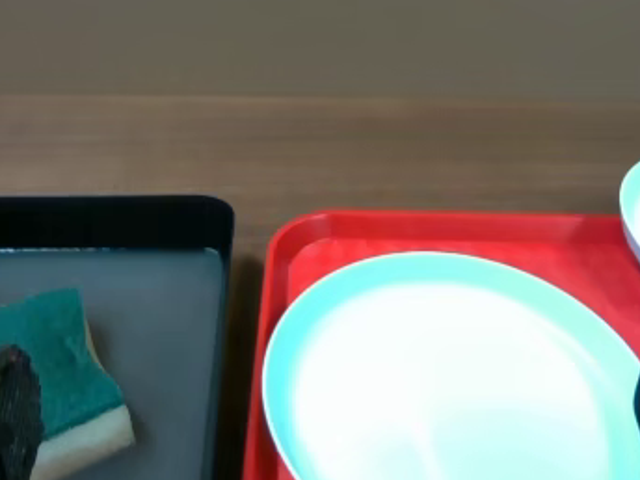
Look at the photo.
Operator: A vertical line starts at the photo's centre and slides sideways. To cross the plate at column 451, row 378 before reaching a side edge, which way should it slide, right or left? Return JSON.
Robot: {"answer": "right"}
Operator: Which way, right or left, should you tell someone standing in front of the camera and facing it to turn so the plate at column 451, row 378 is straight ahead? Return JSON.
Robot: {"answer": "left"}
